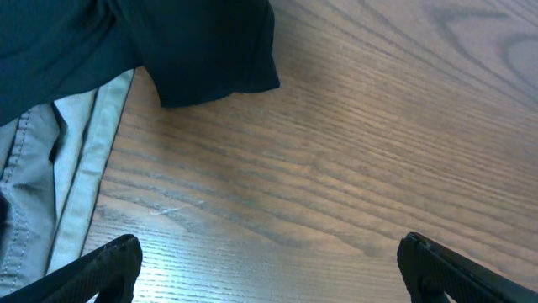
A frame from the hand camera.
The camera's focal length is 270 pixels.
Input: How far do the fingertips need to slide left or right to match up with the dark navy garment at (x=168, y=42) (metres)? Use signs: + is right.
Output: -0.067
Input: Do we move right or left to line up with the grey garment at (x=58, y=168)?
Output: left
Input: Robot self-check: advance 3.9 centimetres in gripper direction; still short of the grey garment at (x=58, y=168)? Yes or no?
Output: yes
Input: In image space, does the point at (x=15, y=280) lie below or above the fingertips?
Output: below
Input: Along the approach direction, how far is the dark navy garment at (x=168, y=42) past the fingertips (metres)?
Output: 0.120
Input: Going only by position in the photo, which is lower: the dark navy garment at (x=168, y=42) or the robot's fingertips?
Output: the robot's fingertips
